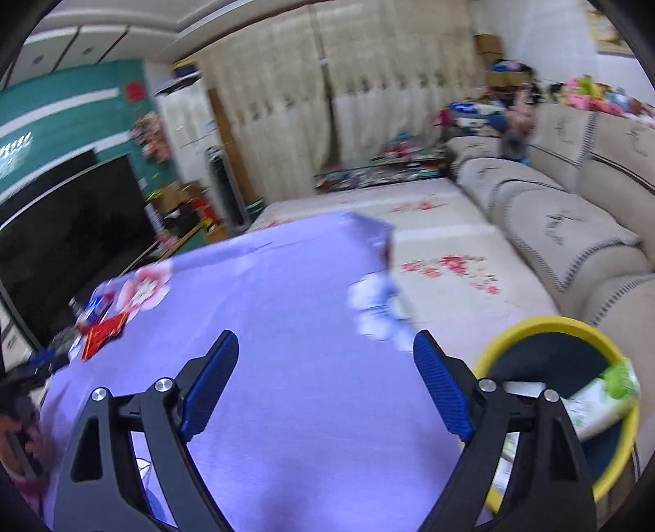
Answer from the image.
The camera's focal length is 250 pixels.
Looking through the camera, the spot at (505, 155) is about 1.36 m away.
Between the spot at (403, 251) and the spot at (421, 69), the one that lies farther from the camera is the spot at (421, 69).
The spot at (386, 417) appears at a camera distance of 0.15 m.
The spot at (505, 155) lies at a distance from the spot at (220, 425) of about 2.08 m.
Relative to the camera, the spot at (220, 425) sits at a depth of 0.16 m.
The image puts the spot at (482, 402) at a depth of 0.06 m.
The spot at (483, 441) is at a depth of 0.04 m.
